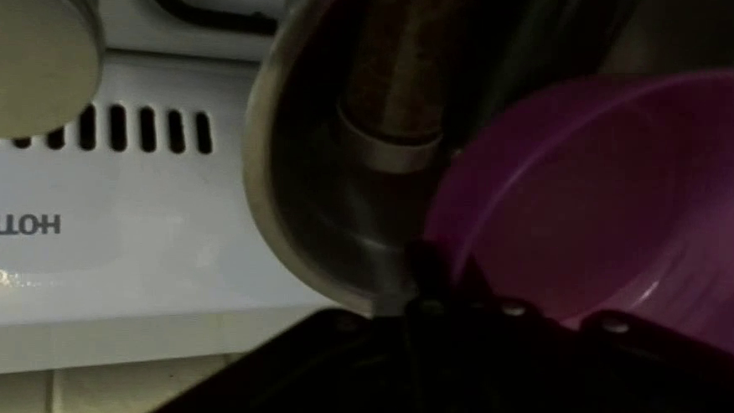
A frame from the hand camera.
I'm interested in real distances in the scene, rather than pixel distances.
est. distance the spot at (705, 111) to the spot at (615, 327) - 85 mm
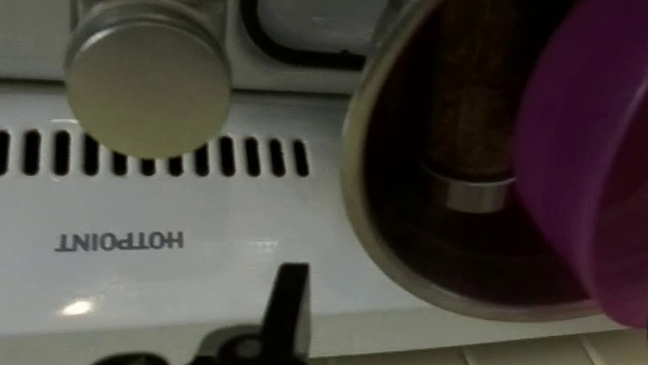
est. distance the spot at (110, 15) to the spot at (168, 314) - 119 mm
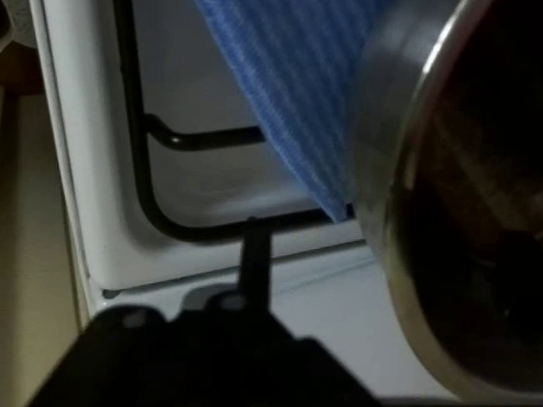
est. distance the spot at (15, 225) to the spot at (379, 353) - 440 mm
